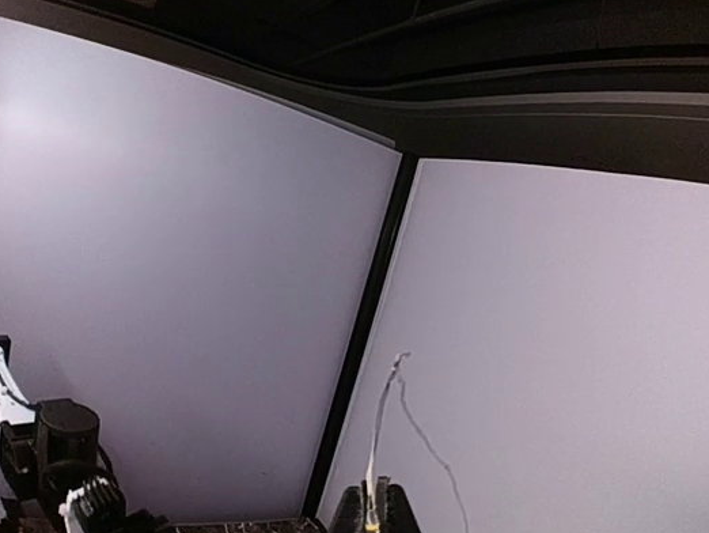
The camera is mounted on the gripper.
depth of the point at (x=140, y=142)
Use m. Around 0.752 meters.
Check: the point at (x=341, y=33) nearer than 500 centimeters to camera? yes
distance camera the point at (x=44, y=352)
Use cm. Close to 72.6 centimeters.
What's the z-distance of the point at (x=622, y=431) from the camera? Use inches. 21.6 inches or so.
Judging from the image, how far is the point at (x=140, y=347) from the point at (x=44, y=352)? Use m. About 0.194 meters.
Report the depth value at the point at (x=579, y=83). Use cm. I'd say 260.3 centimeters.
